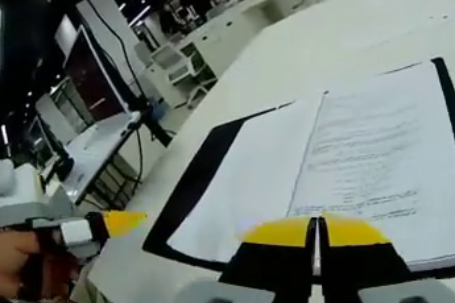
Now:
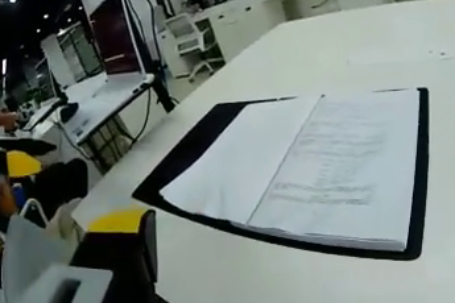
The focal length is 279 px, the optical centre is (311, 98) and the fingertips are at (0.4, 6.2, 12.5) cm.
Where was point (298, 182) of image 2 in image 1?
[322, 202]
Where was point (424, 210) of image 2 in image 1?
out of view
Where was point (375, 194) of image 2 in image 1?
[419, 198]
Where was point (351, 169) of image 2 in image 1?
[380, 173]
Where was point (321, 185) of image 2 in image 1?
[350, 200]
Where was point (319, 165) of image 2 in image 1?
[342, 176]
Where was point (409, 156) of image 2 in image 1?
[446, 140]
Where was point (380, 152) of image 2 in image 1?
[410, 144]
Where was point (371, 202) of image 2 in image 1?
[417, 209]
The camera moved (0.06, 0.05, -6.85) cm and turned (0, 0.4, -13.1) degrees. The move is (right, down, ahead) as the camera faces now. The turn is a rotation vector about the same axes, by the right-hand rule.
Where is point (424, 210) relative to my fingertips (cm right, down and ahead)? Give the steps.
Same point in image 1: out of view, so can't triangulate
Estimated depth ≈ 26.3 cm
Right of the camera ≈ 12.0 cm
Down from the camera ≈ 11.9 cm
Offset = (right, down, depth) − fingertips = (12.0, 11.9, 26.3) − (0.4, 6.2, 12.5) = (11.6, 5.7, 13.8) cm
Would the fingertips close on that exact spot? no
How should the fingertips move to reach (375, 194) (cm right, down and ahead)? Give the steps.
Same point in image 1: (419, 198)
Lens distortion: too large to triangulate
Estimated depth ≈ 29.1 cm
Right of the camera ≈ 7.1 cm
Down from the camera ≈ 10.7 cm
Offset = (right, down, depth) − fingertips = (7.1, 10.7, 29.1) − (0.4, 6.2, 12.5) = (6.7, 4.5, 16.6) cm
Would the fingertips close on that exact spot? no
